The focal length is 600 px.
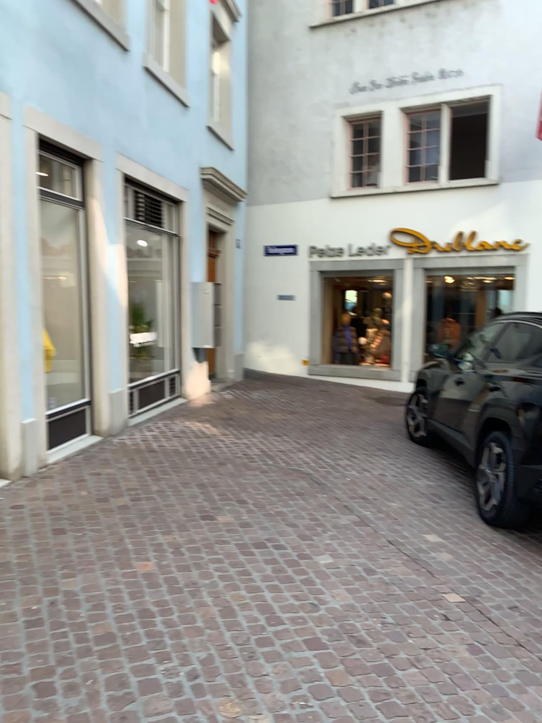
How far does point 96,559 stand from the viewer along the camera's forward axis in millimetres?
3232

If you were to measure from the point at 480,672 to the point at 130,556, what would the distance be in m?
1.84

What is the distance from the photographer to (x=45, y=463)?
15.8 feet

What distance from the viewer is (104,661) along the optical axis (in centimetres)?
237

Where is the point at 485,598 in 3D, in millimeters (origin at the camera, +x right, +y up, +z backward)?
(1145, -1284, -3225)

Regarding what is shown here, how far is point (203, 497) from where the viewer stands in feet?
14.4

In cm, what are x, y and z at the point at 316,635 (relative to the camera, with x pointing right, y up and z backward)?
(20, -123, -269)

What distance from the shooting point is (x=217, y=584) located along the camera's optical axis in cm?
307

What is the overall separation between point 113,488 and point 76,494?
0.27m

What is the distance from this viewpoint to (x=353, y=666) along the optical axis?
2.48 metres

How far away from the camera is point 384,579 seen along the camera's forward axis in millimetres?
3328

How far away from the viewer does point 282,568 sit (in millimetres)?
3340

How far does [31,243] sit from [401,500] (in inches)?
136

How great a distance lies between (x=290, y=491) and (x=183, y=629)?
2.16 metres

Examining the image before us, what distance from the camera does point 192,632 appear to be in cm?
262

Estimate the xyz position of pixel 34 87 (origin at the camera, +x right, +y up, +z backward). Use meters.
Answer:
(-1.81, 2.07, -4.57)
